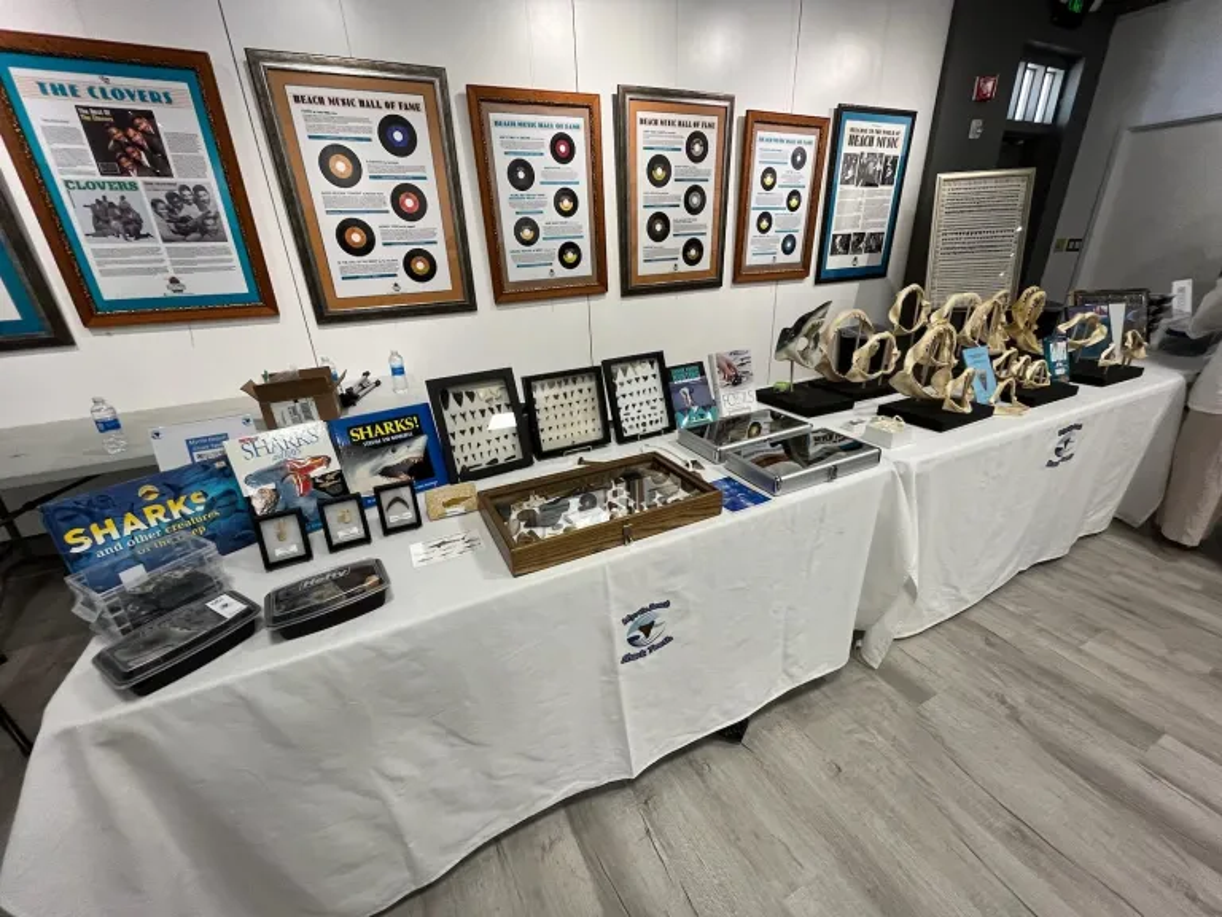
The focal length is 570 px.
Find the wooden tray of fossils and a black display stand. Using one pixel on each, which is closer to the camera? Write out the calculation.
Wooden tray of fossils: pixel (594, 510), depth ≈ 117.9 cm
Black display stand: pixel (936, 414), depth ≈ 161.5 cm
Compare the depths: 117.9 < 161.5
Answer: wooden tray of fossils
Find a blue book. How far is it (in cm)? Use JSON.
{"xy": [150, 516], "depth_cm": 99.6}
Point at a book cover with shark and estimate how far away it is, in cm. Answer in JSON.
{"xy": [389, 449], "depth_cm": 122.5}
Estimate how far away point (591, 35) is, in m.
1.719
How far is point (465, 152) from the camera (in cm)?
169.8
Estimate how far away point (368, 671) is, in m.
0.946
